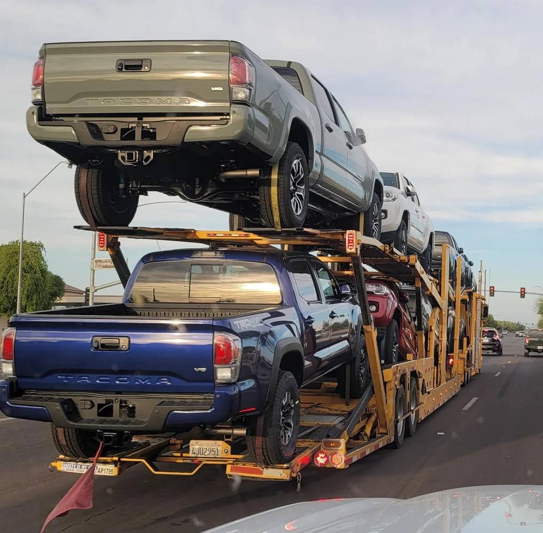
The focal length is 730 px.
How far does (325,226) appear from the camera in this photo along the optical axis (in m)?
10.5

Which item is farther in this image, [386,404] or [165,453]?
[386,404]

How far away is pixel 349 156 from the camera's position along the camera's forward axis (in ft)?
30.3

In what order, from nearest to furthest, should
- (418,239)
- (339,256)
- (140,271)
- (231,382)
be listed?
(231,382) → (140,271) → (339,256) → (418,239)

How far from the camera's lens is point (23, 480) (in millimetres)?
7124

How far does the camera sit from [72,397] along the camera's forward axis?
17.8 feet

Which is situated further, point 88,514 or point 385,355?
point 385,355

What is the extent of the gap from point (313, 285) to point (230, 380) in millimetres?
2486

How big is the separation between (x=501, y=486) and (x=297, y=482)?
326 cm

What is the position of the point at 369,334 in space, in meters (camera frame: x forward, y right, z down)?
(7.67, 1.04, 0.72)

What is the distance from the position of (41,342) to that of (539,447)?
6.92 meters

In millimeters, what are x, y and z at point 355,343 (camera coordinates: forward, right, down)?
(8570, 990, 907)

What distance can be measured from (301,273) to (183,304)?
1212 millimetres

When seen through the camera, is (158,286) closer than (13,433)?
Yes

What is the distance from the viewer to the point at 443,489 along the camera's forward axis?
7041mm

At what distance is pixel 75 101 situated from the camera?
20.4ft

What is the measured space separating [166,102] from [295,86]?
248cm

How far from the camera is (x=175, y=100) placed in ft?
19.9

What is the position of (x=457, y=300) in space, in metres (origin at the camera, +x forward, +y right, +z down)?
(15.12, 3.88, 0.72)

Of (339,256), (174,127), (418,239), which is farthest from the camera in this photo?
(418,239)

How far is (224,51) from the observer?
606 centimetres

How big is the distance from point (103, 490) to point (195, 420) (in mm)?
2229

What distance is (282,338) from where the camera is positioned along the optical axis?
19.5 feet
